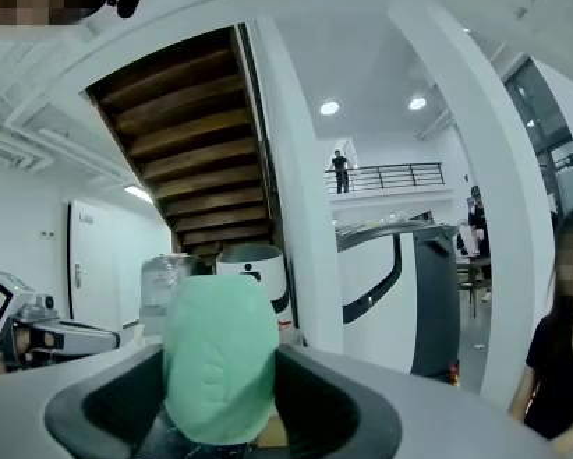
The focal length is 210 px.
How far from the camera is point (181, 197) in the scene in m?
2.162

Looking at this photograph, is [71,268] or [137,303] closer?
[71,268]

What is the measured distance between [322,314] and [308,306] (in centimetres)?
22.0

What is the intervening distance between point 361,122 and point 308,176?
278.67 inches

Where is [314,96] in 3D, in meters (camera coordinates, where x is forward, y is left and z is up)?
(5.344, -0.885, 3.479)

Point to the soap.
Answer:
(220, 364)

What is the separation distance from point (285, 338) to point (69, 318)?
2.655m

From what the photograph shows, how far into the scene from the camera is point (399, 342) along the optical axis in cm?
97.7

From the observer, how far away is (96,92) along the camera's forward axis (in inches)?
43.90

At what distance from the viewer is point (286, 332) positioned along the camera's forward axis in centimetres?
122.2

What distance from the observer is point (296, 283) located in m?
1.571

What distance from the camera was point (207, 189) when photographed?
216.8 centimetres

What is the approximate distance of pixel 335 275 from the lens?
794mm

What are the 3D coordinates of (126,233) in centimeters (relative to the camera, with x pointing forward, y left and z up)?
(297.9, 277.4, -2.6)

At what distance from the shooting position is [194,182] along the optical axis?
1.998 meters

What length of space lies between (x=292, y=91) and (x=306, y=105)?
3.99 inches

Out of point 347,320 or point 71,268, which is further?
point 71,268
